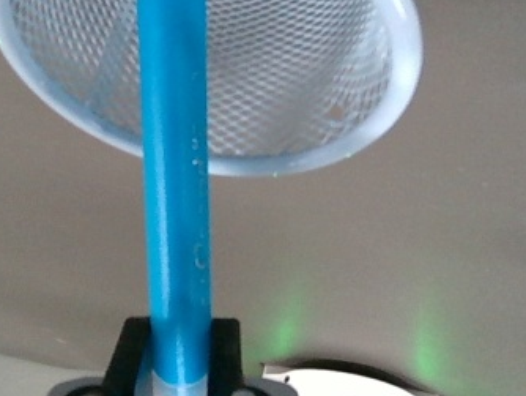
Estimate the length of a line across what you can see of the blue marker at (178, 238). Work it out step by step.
Actual size ≈ 1.4 cm
Edges: (146, 239), (208, 238)
Size in pixels = √((208 − 146)² + (239 − 238)²) = 62 px
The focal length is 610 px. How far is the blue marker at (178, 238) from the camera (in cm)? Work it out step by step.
Distance = focal length × actual size ÷ size in pixels = 610 × 1.4 ÷ 62 = 13.8 cm
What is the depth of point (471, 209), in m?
0.328
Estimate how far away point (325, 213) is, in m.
0.370
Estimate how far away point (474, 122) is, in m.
0.272
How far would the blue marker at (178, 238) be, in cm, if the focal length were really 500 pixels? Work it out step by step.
Distance = focal length × actual size ÷ size in pixels = 500 × 1.4 ÷ 62 = 11.3 cm
